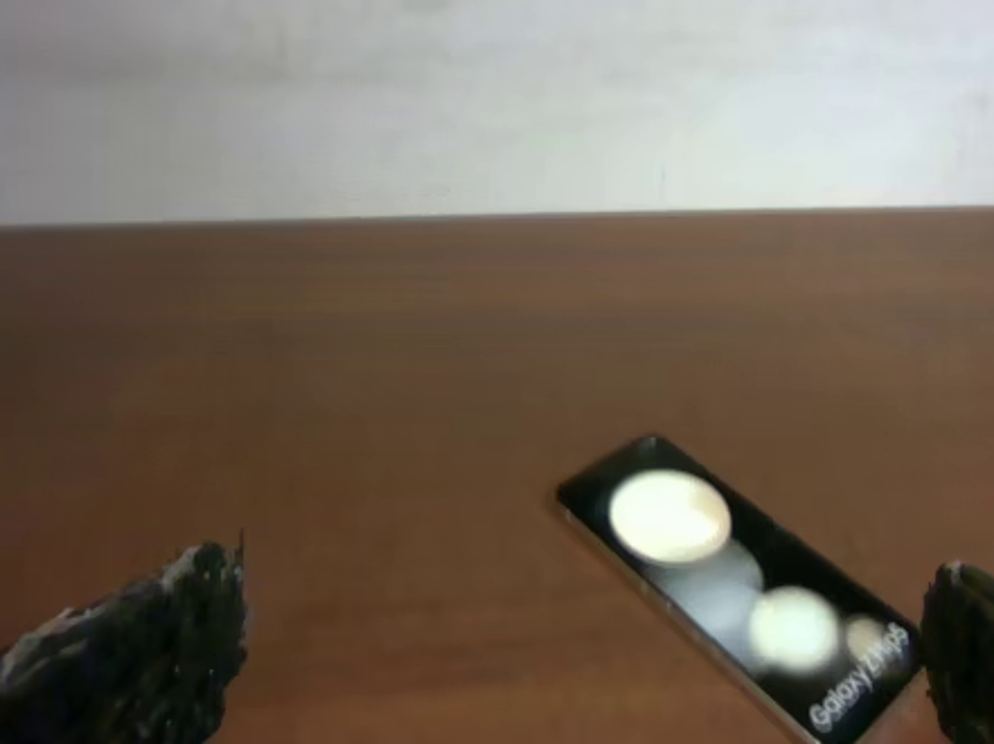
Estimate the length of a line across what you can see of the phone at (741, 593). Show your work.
Actual size ≈ 16.5 cm
Endpoints: (582, 471), (886, 705)
Size in the image = sqrt((886 - 582)^2 + (705 - 471)^2) = 384 px
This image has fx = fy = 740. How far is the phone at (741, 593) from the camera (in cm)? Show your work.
Depth = focal length * actual size / size in the image = 740 * 16.5 / 384 = 31.8 cm
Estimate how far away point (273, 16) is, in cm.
52.7
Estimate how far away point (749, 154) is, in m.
0.621
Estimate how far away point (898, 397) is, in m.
0.432
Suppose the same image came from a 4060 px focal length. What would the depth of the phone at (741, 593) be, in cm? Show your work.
Depth = focal length * actual size / size in the image = 4060 * 16.5 / 384 = 174.5 cm
